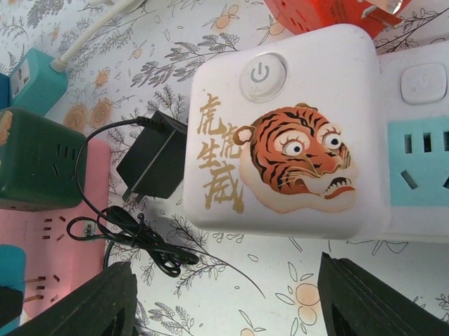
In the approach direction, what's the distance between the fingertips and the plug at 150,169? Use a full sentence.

Along the gripper's pointing direction, the plug at 150,169 lies ahead of the fingertips by 9.3 centimetres.

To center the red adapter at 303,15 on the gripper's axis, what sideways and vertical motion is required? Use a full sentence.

To center the red adapter at 303,15 on the tool axis, the gripper moves 3.2 centimetres right and 7.7 centimetres up.

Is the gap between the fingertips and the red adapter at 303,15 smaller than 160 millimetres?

yes

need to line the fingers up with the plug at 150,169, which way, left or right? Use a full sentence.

Horizontally, the plug at 150,169 is offset from the gripper to the left.

